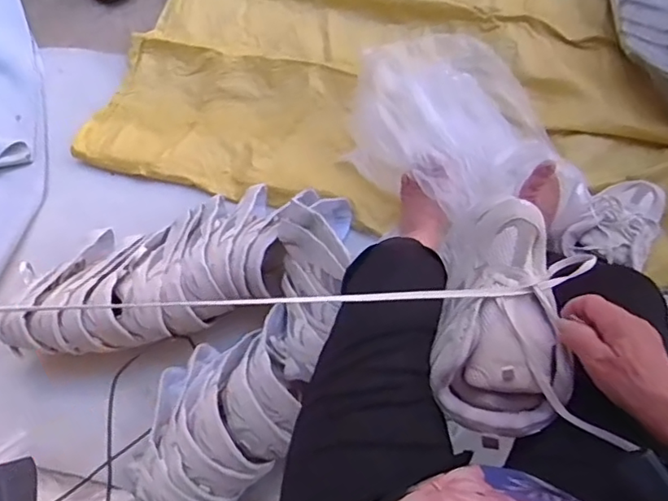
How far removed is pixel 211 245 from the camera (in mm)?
897

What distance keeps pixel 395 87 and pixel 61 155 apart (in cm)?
64.2

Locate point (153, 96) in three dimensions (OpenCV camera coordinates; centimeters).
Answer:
(-35.7, -30.5, 114.8)

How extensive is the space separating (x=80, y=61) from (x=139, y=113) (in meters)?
0.216

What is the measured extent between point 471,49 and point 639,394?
2.773ft

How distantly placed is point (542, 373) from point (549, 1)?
1.057 m

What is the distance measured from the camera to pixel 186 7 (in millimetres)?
1244

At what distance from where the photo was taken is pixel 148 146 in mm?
1095

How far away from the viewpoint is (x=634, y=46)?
116.2 centimetres

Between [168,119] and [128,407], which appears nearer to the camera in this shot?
[128,407]

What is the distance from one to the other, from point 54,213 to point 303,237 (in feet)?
1.706

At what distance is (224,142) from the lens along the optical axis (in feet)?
3.645

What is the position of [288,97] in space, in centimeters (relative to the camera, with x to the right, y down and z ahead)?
(-8.9, -30.1, 113.6)

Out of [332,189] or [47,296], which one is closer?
[47,296]

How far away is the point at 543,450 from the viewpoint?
0.538 meters

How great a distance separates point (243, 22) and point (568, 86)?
681mm

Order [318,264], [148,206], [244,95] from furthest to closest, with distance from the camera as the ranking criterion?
1. [244,95]
2. [148,206]
3. [318,264]

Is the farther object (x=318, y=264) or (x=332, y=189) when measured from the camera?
(x=332, y=189)

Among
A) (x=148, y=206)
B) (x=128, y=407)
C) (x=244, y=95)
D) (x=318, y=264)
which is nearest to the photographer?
(x=318, y=264)

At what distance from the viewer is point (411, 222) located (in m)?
0.982

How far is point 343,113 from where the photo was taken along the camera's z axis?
3.521 feet

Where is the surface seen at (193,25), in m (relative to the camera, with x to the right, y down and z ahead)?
(-0.295, -0.472, 1.218)

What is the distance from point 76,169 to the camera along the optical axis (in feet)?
3.610
